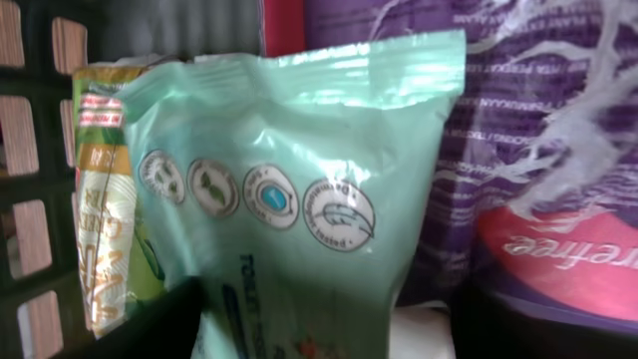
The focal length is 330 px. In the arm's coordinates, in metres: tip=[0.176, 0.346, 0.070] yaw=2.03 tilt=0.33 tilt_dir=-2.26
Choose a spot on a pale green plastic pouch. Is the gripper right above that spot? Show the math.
Pale green plastic pouch: pixel (284, 144)
Spot straight below the gripper: (316, 295)
Error right in the picture ~ -0.003 m
Error up in the picture ~ 0.045 m
Picture right, in the arm's axes = (cos(yaw), sin(yaw)) = (cos(2.03), sin(2.03)) = (-0.443, 0.896)
Picture up, in the arm's axes = (-sin(yaw), cos(yaw)) = (-0.896, -0.443)
Move = error right * picture right + error up * picture up = -0.003 * (-0.443, 0.896) + 0.045 * (-0.896, -0.443) = (-0.039, -0.023) m
Goal = tip + move = (0.176, 0.346) + (-0.039, -0.023) = (0.137, 0.323) m
Distance to move = sqrt((-0.039)**2 + (-0.023)**2) = 0.045 m
Lined up (within 0.02 m)? 0.045 >= 0.02, so no
